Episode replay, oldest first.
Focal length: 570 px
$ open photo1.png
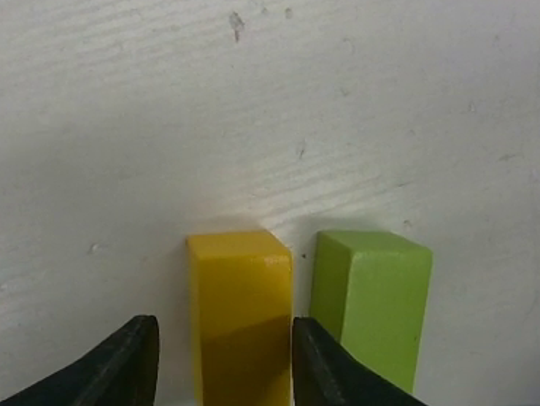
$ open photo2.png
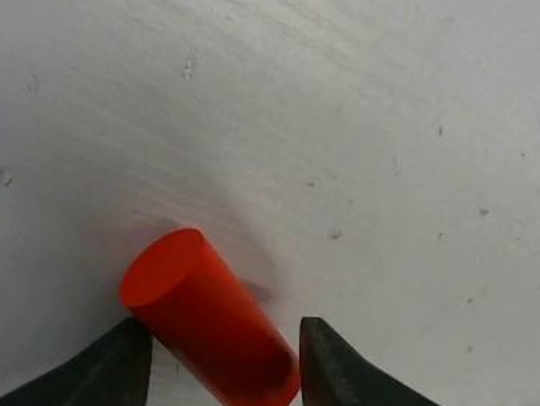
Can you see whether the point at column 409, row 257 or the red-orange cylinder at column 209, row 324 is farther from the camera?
The point at column 409, row 257
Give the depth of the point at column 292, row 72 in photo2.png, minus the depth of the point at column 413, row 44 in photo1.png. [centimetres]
-3.2 cm
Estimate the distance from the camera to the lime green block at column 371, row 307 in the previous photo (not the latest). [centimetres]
About 15.2 cm
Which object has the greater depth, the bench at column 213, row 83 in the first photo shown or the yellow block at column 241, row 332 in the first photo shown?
The bench
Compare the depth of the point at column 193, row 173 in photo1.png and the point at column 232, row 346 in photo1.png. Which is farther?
The point at column 193, row 173 in photo1.png
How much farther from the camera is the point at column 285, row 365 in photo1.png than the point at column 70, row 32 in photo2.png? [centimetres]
2.0 cm
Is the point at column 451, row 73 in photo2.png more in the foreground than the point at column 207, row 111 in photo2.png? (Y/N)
N
